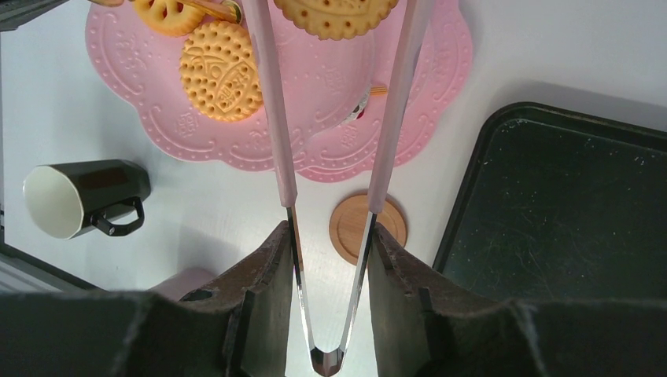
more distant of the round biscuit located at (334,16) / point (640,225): point (640,225)
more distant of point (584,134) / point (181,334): point (584,134)
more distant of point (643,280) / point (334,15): point (643,280)
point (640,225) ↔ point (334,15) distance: 367 mm
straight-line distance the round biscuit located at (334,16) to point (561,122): 291 mm
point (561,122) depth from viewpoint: 314 mm
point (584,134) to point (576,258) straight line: 125 mm
